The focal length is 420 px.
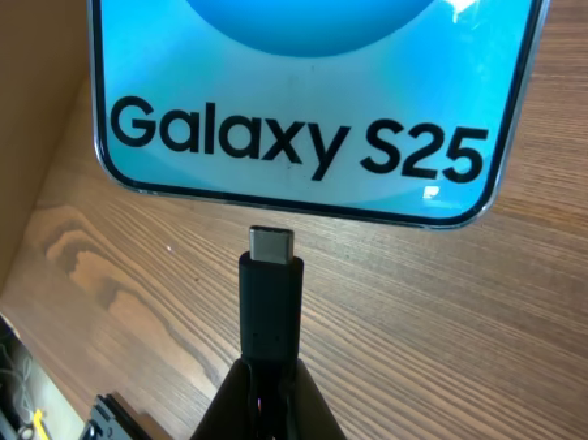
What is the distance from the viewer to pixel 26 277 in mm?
716

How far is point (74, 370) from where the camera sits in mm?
579

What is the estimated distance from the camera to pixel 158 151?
0.242 feet

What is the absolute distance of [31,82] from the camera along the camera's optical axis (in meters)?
0.69

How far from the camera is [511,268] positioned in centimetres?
31.7

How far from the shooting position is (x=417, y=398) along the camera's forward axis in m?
0.33

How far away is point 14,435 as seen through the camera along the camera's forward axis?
224.9cm

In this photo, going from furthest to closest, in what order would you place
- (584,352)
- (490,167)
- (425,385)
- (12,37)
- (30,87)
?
(30,87)
(12,37)
(425,385)
(584,352)
(490,167)

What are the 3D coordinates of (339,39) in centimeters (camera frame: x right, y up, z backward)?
(0.7, 2.7, -6.4)

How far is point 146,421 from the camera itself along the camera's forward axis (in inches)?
18.90

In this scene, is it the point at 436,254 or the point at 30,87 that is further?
the point at 30,87

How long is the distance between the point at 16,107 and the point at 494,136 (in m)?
0.81

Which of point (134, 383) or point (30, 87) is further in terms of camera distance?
point (30, 87)

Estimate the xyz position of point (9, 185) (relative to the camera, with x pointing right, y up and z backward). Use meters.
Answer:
(-0.503, 0.061, -0.715)

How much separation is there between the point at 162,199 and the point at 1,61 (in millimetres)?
381

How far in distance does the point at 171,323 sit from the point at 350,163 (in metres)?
0.47

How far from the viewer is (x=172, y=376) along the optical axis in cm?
47.3

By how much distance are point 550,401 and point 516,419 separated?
2.5cm

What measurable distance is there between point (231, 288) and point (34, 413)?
7.942ft

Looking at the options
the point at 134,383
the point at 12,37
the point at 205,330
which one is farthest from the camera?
the point at 12,37

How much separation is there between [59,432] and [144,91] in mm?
2539

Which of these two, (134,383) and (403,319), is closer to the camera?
(403,319)

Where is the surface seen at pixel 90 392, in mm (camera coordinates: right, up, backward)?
(-274, -233, -550)
